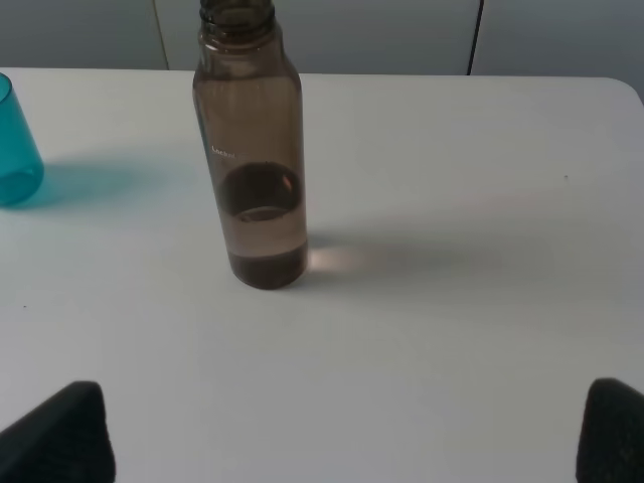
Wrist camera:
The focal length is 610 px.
Q1. Could you estimate how far pixel <540, 304> is from the camera? I need it in cm. Answer in a sentence.
A1. That's 45.5 centimeters.

Q2. Could you estimate how far pixel <455, 381> is from the camera? I need it in cm. Answer in a sentence.
A2. That's 40.6 centimeters.

Q3. Could you estimate how far pixel <361, 222> is from the camera? I need it in cm. Answer in a sentence.
A3. That's 52.1 centimeters.

Q4. Could you estimate how far pixel <622, 292> is from the camera? I need it in cm. Answer in a sentence.
A4. That's 46.4 centimeters.

Q5. Could you estimate how far pixel <602, 70> is from the camera? I need it in cm. Answer in a sentence.
A5. That's 77.7 centimeters.

Q6. Could you estimate how far pixel <133, 283> is from the camera? I need it in cm. Answer in a sentence.
A6. That's 47.5 centimeters.

Q7. What's the depth to pixel <5, 301>? I need it in cm. Tell me briefly.
A7. Looks like 46.3 centimeters.

Q8. how far between pixel <602, 70> and pixel <5, 301>
I need it in cm. Tell me briefly.
A8. approx 71.4 centimeters

